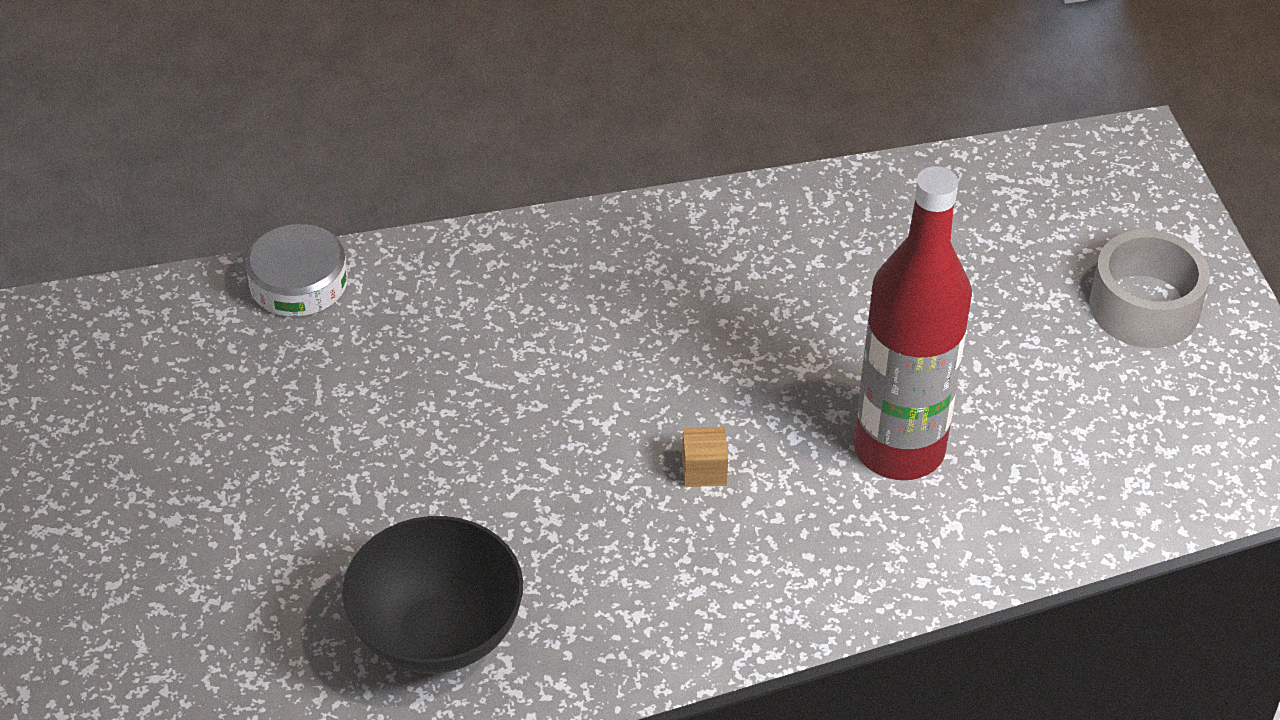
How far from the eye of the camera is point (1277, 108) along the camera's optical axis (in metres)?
3.36

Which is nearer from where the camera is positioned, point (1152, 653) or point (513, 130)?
point (1152, 653)

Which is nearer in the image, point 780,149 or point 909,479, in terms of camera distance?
point 909,479

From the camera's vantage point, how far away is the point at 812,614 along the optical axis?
1.83 m

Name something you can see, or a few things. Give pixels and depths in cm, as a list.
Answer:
- bowl [433,593]: 183.9 cm

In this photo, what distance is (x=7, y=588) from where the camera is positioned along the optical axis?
6.052 feet

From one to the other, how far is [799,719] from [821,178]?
96.4 cm

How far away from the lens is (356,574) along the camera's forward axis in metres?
1.80

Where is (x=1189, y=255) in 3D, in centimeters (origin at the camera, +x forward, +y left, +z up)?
(203.0, -47.1, 8.9)

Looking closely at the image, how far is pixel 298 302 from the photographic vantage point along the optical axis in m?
2.02

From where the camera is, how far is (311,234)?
6.740 feet

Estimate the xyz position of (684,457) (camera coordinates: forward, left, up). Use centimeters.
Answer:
(190.6, -3.6, -7.8)

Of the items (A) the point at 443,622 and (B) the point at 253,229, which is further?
(B) the point at 253,229

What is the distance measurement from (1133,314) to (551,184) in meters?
1.37

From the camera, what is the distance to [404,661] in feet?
5.71

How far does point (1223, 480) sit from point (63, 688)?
0.93 m

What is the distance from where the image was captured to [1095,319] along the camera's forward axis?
2.04 m

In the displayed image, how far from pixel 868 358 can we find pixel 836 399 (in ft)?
0.44
